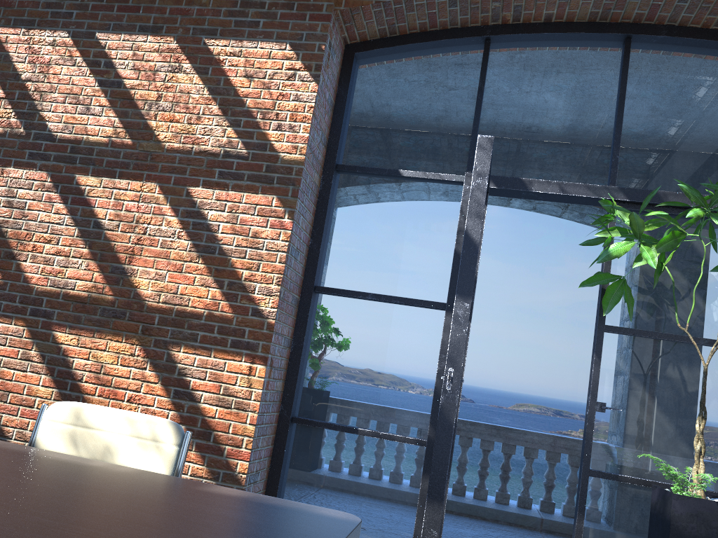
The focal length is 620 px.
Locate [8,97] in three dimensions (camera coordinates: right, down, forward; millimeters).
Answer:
(-2312, -1295, 4101)

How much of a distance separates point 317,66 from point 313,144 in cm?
47

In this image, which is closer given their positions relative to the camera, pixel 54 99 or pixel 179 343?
pixel 179 343

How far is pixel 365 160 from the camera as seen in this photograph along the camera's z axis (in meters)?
4.10

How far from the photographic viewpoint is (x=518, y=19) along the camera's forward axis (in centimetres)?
396

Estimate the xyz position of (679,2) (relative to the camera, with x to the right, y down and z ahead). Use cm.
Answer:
(186, -169, 361)

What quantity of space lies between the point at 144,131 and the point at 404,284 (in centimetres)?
189

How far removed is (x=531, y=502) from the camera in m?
6.69

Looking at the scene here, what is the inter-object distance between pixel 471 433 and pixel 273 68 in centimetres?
462

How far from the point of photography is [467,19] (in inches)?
156

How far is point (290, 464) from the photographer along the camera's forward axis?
3840 mm

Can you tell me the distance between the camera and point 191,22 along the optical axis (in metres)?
3.95

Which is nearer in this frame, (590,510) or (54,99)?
(590,510)

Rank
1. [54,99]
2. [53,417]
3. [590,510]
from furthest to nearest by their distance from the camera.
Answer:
[54,99], [590,510], [53,417]

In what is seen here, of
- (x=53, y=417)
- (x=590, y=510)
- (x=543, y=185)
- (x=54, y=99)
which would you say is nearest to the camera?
(x=53, y=417)

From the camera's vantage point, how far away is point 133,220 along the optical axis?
3.78 meters

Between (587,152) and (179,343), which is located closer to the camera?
(179,343)

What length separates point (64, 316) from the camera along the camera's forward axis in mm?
3751

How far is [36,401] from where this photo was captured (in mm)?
3685

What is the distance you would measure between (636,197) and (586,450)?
59.3 inches

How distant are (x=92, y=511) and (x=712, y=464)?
3365 mm

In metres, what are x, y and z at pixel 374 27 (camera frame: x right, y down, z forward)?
(0.10, -1.73, 4.03)

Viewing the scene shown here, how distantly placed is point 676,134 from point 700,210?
1.01 m
